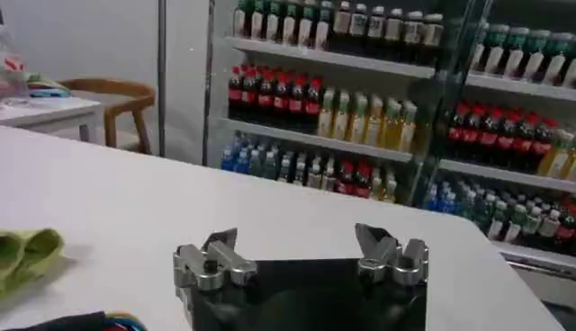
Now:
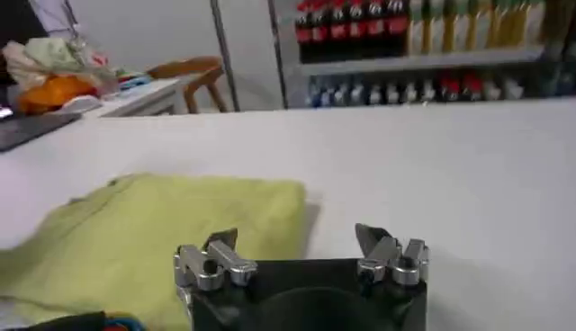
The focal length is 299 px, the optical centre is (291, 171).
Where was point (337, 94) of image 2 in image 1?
[254, 151]
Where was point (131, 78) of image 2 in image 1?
[46, 88]
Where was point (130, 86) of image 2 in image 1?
[43, 96]
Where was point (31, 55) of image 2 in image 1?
out of view
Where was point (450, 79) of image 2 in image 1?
[348, 162]
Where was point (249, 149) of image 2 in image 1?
[140, 193]
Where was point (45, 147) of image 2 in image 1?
out of view
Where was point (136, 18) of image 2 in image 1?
[74, 25]
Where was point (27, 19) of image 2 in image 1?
out of view
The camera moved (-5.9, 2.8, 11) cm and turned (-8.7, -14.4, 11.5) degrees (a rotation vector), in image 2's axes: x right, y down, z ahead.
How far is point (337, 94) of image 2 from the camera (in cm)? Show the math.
In image 1: (254, 151)
Lens distortion: small
With the camera's turn undone = (254, 151) rotated by (8.7, 14.4, -11.5) degrees = (321, 105)
Parallax in x = 321 - 337 = -16 px
Pixels from centre = 321 - 291 = 30 px
Depth = (focal length × move right - pixels from centre × move ahead) / parallax = (299 × (-5.9) - 30 × 11) / (-16) = (-1764.1 - 330) / (-16) = -2094.1 / (-16) = 130.9 cm
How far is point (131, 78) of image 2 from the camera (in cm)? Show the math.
In image 1: (46, 88)
Lens distortion: small
With the camera's turn undone = (46, 88) rotated by (8.7, 14.4, -11.5) degrees = (132, 93)
Parallax in y = 93 - 78 = 15 px
Pixels from centre = 93 - 171 = -78 px
Depth = (focal length × move down - pixels from centre × move ahead) / parallax = (299 × 2.8 - (-78) × 11) / 15 = (837.2 - (-858)) / 15 = 1695.2 / 15 = 113.0 cm
